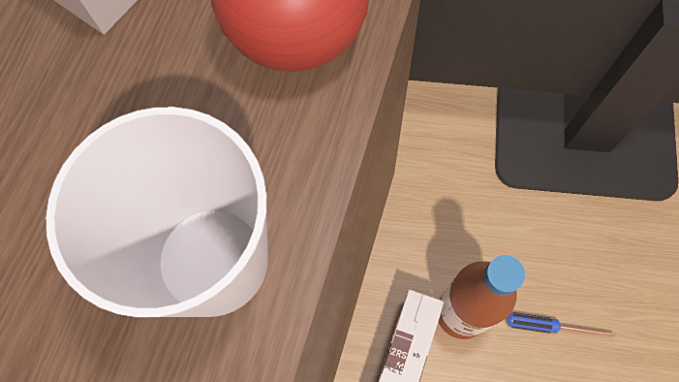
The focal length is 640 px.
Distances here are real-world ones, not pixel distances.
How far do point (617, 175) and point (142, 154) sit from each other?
2.107 feet

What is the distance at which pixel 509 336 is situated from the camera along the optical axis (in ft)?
2.35

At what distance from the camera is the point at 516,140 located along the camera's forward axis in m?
0.78

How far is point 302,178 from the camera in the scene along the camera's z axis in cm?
34.7

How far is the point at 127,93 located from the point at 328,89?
0.11m

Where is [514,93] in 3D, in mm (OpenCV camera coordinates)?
(221, -123, 801)

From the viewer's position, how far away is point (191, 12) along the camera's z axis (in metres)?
0.38

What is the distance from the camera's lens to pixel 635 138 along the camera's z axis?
2.548 feet

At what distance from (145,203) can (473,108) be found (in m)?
0.58

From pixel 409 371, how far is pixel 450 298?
8.7 centimetres

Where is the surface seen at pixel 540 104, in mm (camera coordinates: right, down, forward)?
(253, -109, 795)

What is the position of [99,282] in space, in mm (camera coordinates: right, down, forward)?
(-93, 36, 252)

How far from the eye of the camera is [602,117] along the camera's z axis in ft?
2.25

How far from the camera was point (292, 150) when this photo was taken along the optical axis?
1.157 feet

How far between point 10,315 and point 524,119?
0.63 meters

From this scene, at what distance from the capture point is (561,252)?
745 mm

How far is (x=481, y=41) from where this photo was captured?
0.62 m
